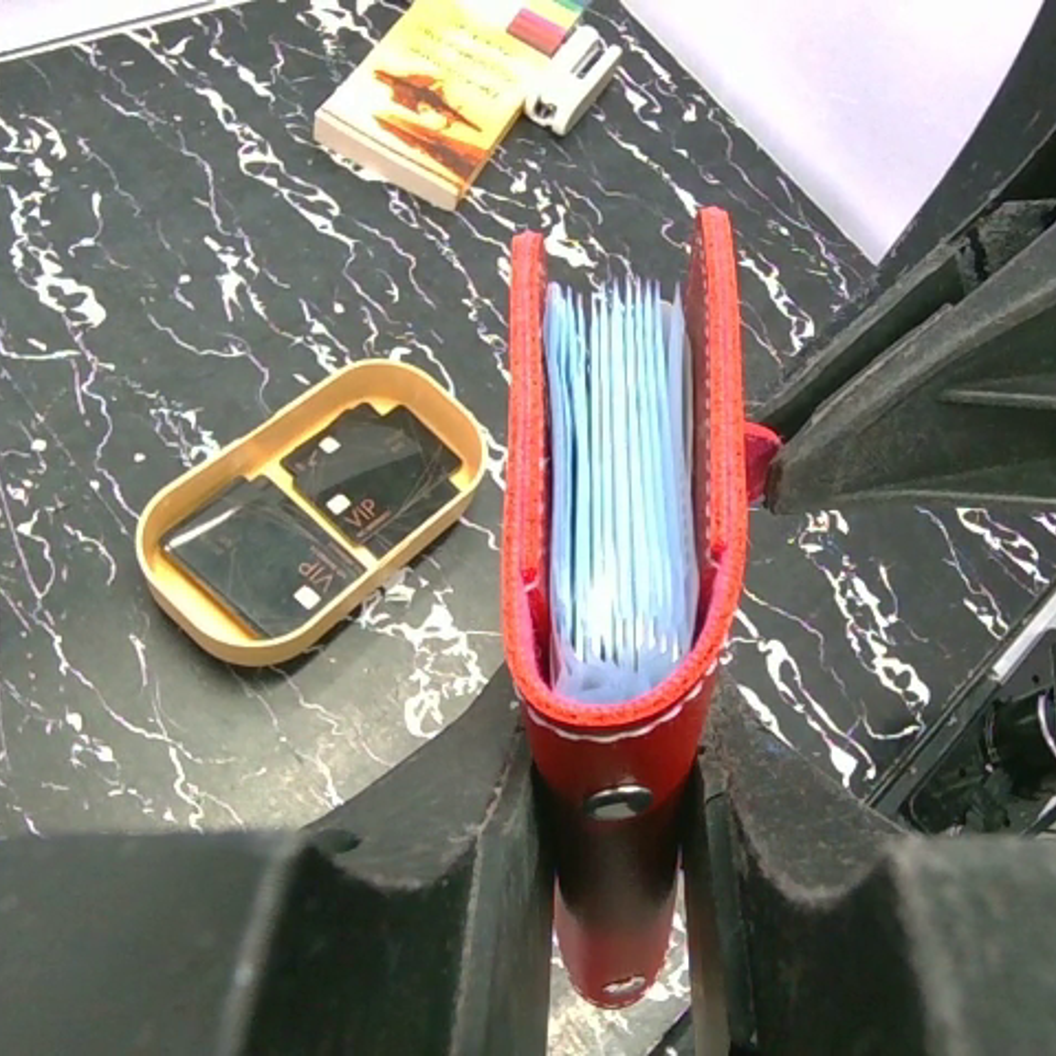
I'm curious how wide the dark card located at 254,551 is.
8.2 centimetres, roughly.
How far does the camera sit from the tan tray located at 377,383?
Close to 56.4 centimetres.
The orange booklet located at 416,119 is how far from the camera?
Roughly 66.4 centimetres.
